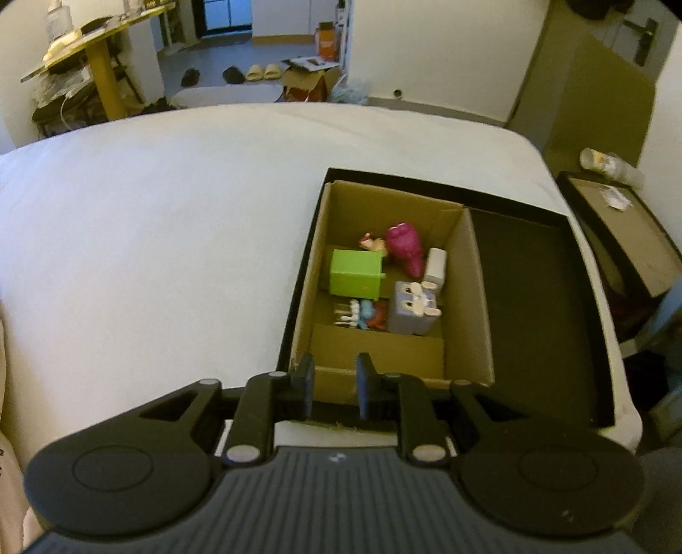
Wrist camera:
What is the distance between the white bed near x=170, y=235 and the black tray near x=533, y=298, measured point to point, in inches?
18.6 inches.
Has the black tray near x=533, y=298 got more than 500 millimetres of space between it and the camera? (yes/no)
No.
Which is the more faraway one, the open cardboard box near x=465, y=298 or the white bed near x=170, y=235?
The white bed.
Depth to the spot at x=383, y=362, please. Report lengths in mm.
282 millimetres.
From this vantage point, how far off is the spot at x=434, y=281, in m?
0.305 metres.
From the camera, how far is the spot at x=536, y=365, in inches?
11.9 inches.
